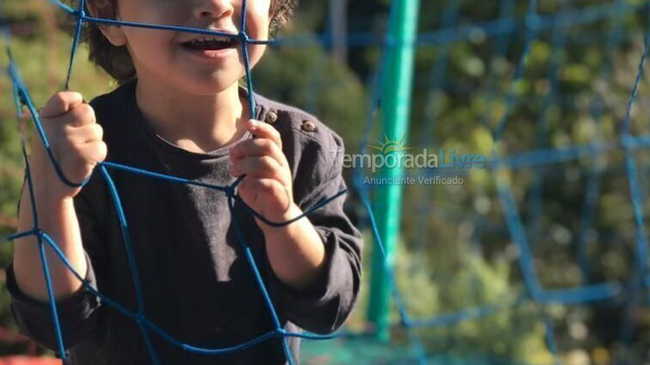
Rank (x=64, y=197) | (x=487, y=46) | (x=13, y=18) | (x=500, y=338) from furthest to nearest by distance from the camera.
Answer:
(x=487, y=46)
(x=13, y=18)
(x=500, y=338)
(x=64, y=197)

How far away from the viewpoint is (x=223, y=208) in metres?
1.50

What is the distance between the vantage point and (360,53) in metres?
9.57

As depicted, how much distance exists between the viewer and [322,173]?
5.12 ft

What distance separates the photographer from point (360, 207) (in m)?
4.18

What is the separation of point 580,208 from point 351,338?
10.5 feet

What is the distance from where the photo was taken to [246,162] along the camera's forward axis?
1.34 m

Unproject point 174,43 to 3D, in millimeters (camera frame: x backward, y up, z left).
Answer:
(-1438, 174, 187)

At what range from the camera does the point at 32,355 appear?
12.8ft

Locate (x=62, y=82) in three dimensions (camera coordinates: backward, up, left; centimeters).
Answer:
(-428, 37, 97)

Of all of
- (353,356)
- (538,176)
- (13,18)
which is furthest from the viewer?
(13,18)

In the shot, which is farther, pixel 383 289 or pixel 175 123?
pixel 383 289

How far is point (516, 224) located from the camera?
498 centimetres

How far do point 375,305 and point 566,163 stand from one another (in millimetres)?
2392

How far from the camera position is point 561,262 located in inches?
225

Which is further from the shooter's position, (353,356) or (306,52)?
(306,52)

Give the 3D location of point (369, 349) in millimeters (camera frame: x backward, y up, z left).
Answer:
(-3827, -565, -149)

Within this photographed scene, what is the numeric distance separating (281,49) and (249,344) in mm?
5203

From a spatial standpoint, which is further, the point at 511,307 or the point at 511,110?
the point at 511,110

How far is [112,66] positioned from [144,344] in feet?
1.44

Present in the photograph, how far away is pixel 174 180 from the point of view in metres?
1.45

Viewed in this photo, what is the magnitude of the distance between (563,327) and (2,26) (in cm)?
346

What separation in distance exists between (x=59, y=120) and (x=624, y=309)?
15.0 ft
